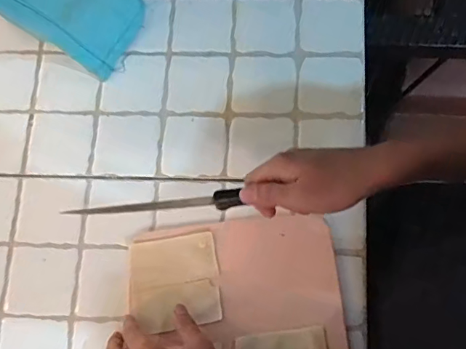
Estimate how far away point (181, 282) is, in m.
0.529
